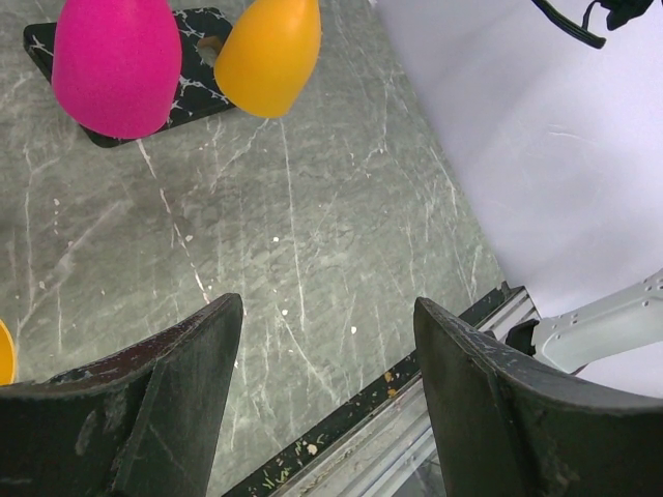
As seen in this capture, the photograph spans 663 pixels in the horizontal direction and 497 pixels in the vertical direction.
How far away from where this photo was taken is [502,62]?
76.0 cm

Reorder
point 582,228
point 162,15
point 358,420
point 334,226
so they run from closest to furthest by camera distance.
point 162,15
point 358,420
point 334,226
point 582,228

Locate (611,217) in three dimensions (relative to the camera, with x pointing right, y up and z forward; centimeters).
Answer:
(49.6, 5.9, 70.7)

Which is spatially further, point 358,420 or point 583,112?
point 583,112

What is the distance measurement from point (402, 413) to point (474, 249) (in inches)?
14.95

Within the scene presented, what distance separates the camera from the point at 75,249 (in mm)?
382

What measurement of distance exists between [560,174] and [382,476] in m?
0.61

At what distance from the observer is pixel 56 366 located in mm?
344

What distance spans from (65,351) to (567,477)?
39.9 centimetres

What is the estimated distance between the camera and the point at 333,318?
0.54 metres

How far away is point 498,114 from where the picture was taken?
0.79 m

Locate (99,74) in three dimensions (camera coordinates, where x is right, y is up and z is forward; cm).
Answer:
(-14.9, 11.5, 26.0)

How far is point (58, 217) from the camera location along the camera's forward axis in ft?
1.25

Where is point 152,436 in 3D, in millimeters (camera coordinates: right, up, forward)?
(-35, -37, 79)

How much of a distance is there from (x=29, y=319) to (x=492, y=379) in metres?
0.39

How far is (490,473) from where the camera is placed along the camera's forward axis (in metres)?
0.09

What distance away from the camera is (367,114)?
28.75 inches

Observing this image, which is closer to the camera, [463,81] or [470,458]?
[470,458]

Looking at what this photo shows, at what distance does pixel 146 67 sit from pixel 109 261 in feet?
0.69

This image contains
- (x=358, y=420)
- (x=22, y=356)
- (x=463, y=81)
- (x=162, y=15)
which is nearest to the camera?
(x=162, y=15)

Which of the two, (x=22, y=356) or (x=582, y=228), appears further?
(x=582, y=228)

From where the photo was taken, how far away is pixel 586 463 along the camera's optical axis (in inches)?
2.19

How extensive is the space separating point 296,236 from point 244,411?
0.745 ft
